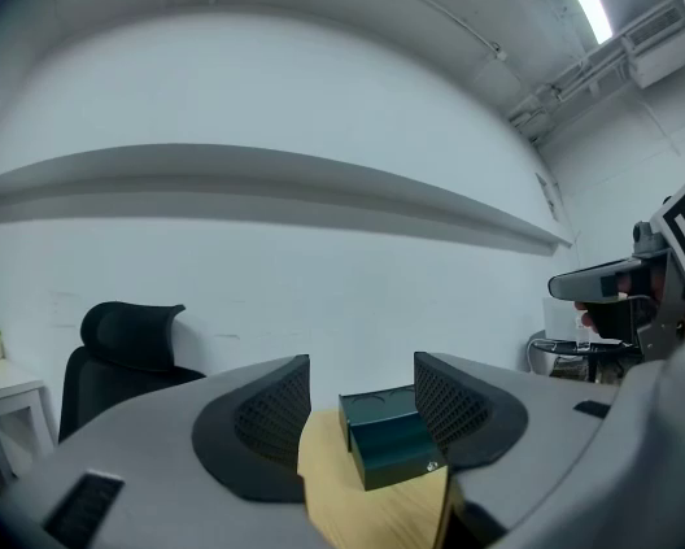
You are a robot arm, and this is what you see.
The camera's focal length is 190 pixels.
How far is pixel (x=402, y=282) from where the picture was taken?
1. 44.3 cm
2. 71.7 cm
2
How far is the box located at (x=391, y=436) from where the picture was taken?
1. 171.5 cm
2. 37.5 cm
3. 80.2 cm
2
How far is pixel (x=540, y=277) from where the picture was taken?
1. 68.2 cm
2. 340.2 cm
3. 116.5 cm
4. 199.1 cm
3
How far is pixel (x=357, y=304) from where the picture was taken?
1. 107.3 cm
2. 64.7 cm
2
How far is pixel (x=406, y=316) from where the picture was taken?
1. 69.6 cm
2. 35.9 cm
1
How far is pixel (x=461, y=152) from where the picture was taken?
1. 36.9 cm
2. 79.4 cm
2
